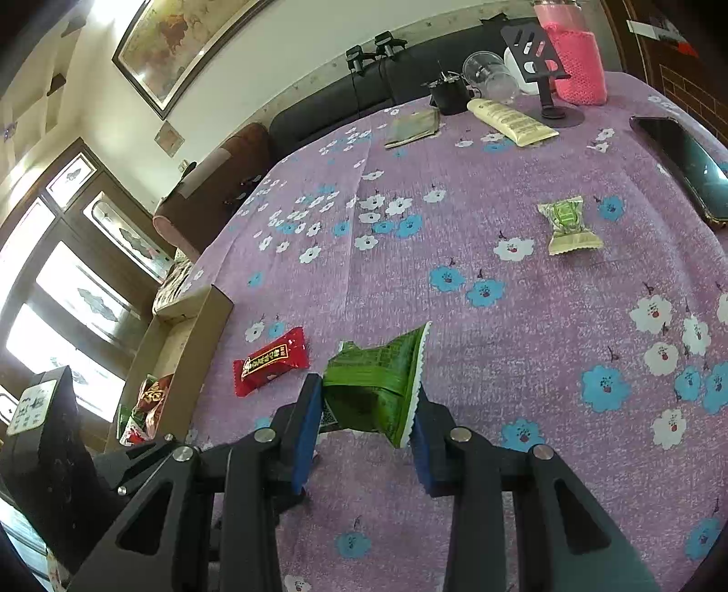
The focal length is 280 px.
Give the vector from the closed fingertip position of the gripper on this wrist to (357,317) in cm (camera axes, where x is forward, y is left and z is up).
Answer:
(6.5, 0.5, 3.0)

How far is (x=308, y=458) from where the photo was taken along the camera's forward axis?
7.9 centimetres

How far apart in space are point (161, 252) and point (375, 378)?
11.770 feet

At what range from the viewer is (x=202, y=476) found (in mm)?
61

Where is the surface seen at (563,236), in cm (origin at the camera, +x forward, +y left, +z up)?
(12.6, -11.4, 4.1)

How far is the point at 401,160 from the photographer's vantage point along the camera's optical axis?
0.996 ft

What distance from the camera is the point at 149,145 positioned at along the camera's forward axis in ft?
5.71

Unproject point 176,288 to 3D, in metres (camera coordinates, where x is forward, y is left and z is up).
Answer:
(1.916, 1.527, 0.157)

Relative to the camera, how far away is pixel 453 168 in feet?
0.79

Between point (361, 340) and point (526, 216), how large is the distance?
0.475 feet

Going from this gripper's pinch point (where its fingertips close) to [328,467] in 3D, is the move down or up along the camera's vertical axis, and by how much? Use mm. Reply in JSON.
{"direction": "down", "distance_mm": 53}

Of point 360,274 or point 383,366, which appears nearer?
point 383,366

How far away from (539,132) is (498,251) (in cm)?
16.7

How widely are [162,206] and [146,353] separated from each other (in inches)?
43.53

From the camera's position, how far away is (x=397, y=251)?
0.21m

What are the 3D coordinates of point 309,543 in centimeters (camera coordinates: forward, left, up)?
(11.3, 3.0, -13.0)

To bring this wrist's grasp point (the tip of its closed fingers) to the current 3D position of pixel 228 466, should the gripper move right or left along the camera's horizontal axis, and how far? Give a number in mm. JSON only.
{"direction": "left", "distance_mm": 38}

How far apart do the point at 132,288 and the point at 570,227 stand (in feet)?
11.35

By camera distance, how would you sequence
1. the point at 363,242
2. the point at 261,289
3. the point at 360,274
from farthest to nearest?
1. the point at 261,289
2. the point at 363,242
3. the point at 360,274

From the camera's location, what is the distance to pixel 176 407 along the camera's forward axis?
0.700 ft

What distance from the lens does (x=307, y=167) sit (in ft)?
1.61

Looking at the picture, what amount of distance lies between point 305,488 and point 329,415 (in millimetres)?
64

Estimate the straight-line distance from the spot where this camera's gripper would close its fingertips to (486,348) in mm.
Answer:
65

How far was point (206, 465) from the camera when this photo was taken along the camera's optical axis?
0.07 m

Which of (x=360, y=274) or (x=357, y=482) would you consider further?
(x=360, y=274)

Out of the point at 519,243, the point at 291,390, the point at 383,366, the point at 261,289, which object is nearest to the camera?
the point at 383,366

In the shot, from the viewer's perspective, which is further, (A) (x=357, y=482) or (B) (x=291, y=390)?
(B) (x=291, y=390)
